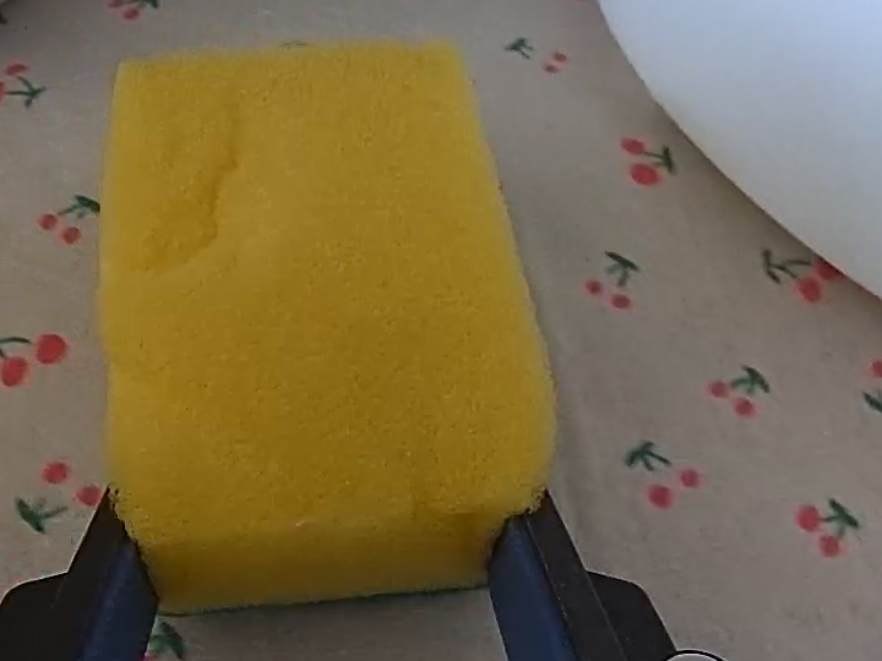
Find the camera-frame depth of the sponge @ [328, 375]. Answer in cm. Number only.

10.8

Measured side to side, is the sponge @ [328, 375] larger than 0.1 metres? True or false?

false

